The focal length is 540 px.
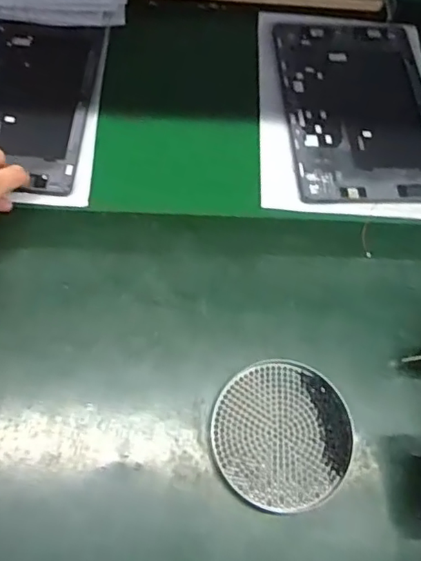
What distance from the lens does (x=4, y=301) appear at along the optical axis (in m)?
0.487

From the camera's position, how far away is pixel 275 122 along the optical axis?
0.580 m

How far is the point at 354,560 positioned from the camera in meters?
0.439

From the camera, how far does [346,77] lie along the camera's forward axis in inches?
24.32

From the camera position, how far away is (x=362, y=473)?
0.458m

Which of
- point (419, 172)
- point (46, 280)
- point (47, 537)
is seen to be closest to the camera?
point (47, 537)

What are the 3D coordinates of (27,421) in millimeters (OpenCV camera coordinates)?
(-149, 114, 445)

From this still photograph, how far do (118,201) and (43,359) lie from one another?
164 mm

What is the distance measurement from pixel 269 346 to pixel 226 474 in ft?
0.378

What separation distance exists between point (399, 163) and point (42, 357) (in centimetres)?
41.1

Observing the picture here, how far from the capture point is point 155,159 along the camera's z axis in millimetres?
548

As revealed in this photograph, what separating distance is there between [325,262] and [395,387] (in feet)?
0.424

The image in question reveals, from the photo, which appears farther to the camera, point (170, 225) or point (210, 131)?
point (210, 131)

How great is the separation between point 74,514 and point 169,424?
9.7 centimetres

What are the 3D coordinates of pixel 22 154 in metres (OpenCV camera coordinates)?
(-0.187, -0.125, 0.524)

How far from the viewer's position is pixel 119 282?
49.7 centimetres

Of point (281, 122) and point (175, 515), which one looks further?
point (281, 122)

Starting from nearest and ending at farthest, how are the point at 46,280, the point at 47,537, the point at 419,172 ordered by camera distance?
the point at 47,537, the point at 46,280, the point at 419,172

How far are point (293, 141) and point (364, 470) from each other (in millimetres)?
326

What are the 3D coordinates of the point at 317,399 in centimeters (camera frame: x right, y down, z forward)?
(9.0, 9.9, 46.6)

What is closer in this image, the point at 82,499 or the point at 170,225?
the point at 82,499

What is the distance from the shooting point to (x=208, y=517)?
433 millimetres

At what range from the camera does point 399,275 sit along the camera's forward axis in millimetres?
526
